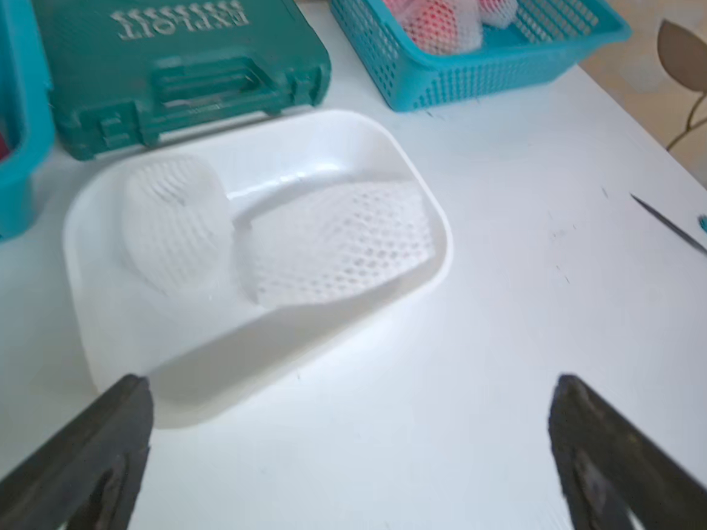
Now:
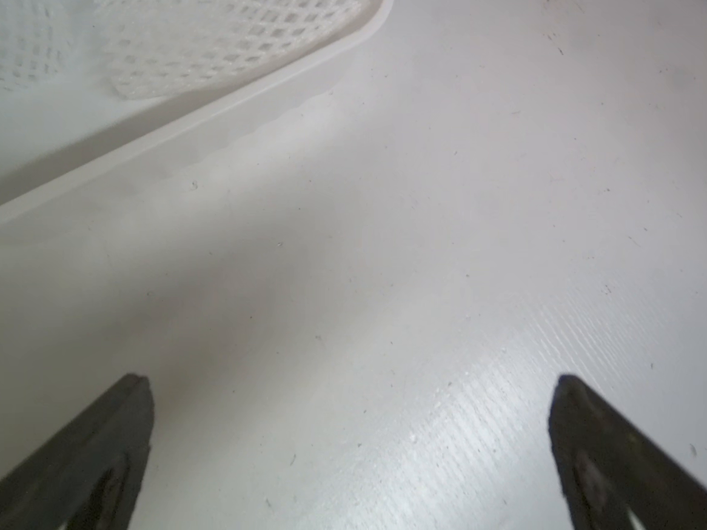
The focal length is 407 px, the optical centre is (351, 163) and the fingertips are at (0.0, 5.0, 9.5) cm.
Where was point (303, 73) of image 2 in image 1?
[393, 308]
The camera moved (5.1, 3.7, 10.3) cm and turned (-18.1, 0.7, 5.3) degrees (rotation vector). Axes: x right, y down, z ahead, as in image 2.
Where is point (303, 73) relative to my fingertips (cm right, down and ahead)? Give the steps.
Same point in image 1: (393, 308)
Lens distortion: small, but non-square pixels can throw off triangulation
Depth ≈ 18.4 cm
Right of the camera ≈ -2.2 cm
Down from the camera ≈ -3.8 cm
From the fingertips = (right, down, depth) - fingertips = (-2.2, -3.8, 18.4) - (0.0, 5.0, 9.5) = (-2.2, -8.8, 8.9) cm
Would the fingertips close on that exact spot? no
